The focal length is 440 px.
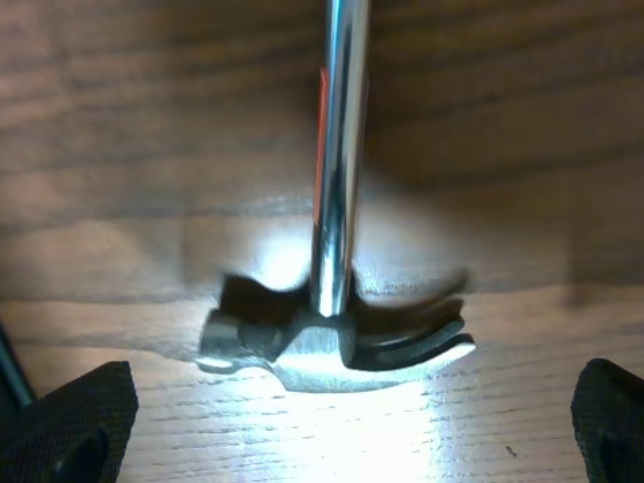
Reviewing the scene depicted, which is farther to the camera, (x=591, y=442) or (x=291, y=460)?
(x=291, y=460)

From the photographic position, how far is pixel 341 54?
89 millimetres

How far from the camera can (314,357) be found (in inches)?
4.15

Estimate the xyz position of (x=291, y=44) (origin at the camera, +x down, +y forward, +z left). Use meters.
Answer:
(-0.043, 0.095, 0.007)

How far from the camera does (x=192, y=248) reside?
0.377ft

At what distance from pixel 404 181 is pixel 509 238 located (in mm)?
30

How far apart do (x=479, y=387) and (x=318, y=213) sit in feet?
0.227

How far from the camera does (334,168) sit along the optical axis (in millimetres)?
96

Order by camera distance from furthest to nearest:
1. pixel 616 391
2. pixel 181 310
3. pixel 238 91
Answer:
1. pixel 181 310
2. pixel 238 91
3. pixel 616 391

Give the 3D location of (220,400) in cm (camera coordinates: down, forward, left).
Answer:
(4.8, 13.2, 3.1)

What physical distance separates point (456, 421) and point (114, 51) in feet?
0.436

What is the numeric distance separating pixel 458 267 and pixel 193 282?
70mm

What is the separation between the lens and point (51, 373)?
134 mm

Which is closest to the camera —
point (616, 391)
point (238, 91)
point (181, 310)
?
point (616, 391)

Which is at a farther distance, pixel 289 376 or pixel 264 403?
pixel 264 403

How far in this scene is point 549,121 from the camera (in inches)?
3.76

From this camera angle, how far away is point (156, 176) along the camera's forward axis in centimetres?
10.9

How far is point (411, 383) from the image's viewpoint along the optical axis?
124 millimetres

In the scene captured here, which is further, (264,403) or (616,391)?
(264,403)

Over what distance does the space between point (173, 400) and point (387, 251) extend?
0.081m

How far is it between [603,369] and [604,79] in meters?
0.061

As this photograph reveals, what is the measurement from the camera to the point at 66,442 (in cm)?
7.4

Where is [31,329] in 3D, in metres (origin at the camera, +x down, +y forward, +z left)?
(0.026, 0.129, 0.086)
